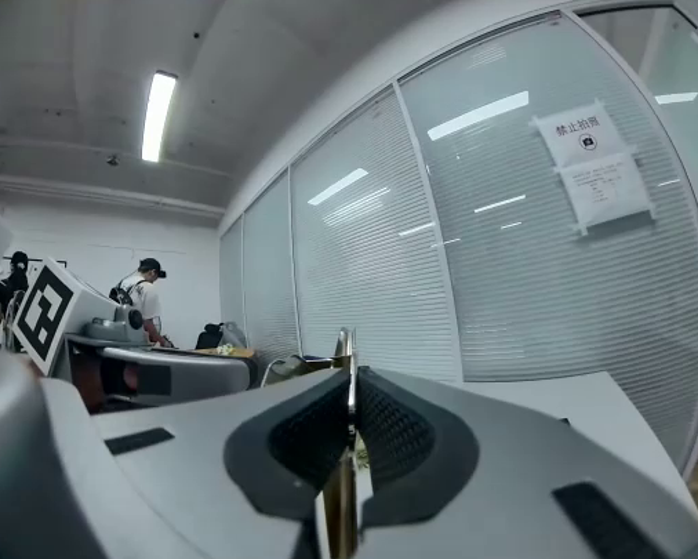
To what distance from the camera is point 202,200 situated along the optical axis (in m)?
2.890

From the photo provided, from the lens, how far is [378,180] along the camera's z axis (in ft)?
3.392

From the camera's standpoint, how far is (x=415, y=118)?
0.871 meters

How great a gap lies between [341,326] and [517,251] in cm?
95.0

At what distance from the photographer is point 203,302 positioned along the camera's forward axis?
112.01 inches

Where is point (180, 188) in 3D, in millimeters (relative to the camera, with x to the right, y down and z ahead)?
(-2701, -1407, 2643)

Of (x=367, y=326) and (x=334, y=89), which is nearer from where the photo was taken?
(x=367, y=326)

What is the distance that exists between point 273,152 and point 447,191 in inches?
74.19

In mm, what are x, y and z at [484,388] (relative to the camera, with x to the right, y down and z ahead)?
(486, 401, 630)

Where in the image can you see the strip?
(353, 394)

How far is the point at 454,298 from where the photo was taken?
78.2 centimetres

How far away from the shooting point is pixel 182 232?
2.789 m

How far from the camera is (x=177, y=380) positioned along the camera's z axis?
0.101 metres

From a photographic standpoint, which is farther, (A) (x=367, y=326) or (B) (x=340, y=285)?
(B) (x=340, y=285)

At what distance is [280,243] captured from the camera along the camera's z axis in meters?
1.706

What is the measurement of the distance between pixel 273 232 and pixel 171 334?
2.324 m

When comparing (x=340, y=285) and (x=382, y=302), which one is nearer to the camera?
(x=382, y=302)

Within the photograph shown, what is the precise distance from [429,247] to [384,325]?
0.429 meters
